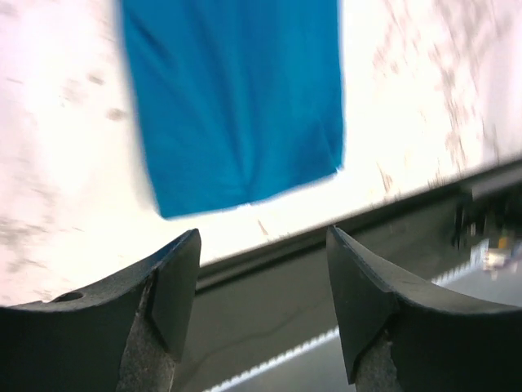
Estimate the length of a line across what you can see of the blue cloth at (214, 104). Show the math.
True size ≈ 16.9 cm
Opposite edges: (137, 109), (341, 97)
Size in the image = √((341 − 137)² + (109 − 97)²) = 204 px
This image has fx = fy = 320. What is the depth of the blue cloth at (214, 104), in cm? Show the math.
Distance = focal length × true size / size in the image = 320 × 16.9 / 204 = 26.5 cm
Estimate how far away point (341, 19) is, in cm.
26.3
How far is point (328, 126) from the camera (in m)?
0.280
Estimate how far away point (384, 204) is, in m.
0.351
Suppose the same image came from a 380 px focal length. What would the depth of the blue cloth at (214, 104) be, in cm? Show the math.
Distance = focal length × true size / size in the image = 380 × 16.9 / 204 = 31.5 cm
